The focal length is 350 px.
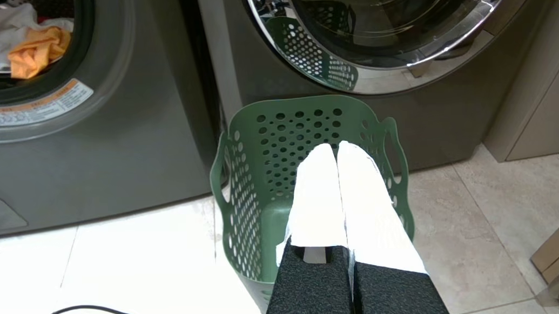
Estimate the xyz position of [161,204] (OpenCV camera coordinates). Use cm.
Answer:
(-29.1, 11.7, 89.2)

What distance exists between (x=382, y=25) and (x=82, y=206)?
762 millimetres

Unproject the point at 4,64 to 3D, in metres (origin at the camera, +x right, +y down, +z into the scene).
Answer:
(-0.534, -0.180, 0.731)

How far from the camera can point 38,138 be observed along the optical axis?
2.283 ft

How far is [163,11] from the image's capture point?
59.4cm

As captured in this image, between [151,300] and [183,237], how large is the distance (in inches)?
6.04

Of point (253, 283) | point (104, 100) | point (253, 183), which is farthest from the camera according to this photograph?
point (253, 183)

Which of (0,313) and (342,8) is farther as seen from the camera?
(0,313)

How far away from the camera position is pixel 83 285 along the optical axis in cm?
78.1

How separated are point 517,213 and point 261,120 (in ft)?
2.222

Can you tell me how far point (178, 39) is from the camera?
0.636 m

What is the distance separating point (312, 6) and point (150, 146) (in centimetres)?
43.6

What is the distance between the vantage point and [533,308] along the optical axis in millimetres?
670

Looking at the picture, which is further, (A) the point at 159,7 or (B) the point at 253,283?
(A) the point at 159,7

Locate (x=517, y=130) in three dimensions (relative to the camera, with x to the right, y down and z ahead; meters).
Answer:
(0.616, -0.070, 0.854)

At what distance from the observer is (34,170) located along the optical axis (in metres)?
0.744

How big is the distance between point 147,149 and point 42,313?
39.4cm

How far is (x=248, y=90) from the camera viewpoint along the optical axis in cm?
68.9

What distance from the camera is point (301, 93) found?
0.697 meters

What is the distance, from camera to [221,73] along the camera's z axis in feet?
2.209

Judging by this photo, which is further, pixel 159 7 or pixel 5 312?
pixel 5 312

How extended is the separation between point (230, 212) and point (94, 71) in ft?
1.195

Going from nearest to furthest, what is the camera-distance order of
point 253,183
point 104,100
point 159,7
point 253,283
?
point 253,283 → point 159,7 → point 104,100 → point 253,183
